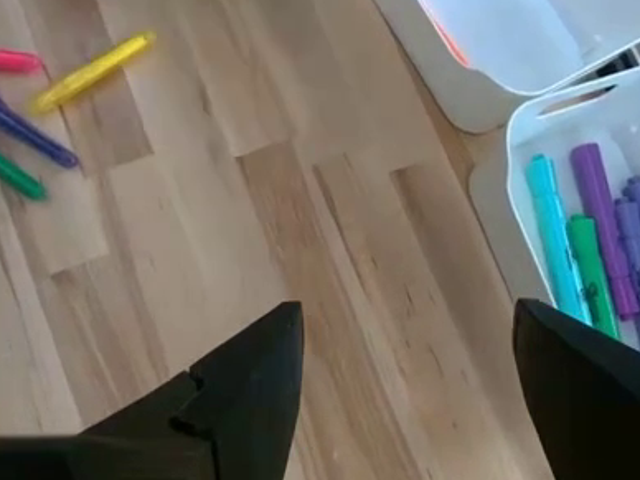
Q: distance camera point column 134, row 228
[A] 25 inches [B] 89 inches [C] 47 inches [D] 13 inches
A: D
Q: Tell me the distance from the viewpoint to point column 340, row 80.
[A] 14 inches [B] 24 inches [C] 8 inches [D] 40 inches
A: A
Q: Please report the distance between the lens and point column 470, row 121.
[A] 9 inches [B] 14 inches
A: B
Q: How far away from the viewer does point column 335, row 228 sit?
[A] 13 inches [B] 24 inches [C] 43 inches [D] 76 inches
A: A
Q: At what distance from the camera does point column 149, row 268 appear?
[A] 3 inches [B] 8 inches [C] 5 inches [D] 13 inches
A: D
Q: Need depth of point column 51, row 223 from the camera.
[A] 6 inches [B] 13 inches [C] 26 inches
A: B
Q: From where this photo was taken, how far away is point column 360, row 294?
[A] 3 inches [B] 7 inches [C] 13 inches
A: C
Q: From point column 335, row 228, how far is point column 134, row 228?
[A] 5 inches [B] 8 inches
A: A
